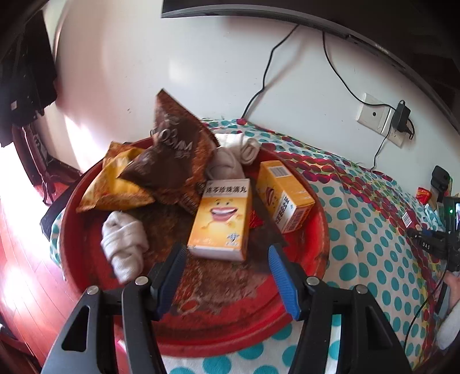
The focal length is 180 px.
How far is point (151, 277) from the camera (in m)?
0.075
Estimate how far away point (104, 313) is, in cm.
5.1
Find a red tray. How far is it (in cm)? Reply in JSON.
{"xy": [201, 333], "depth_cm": 12.1}
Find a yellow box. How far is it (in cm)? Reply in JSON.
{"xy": [219, 233], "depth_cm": 15.9}
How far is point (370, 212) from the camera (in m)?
0.261
